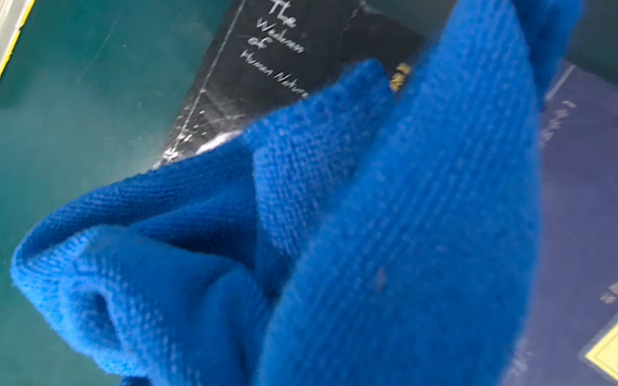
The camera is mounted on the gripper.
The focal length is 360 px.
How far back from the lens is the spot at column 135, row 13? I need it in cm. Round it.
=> Looks like 19 centimetres.
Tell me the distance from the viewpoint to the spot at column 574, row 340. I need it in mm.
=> 216 millimetres or so.
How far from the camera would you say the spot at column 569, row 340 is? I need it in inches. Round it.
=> 8 inches.
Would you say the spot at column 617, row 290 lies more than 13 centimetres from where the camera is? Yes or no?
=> yes
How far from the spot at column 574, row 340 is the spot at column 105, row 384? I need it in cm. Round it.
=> About 29 centimetres.
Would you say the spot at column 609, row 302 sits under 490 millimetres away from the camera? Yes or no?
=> yes
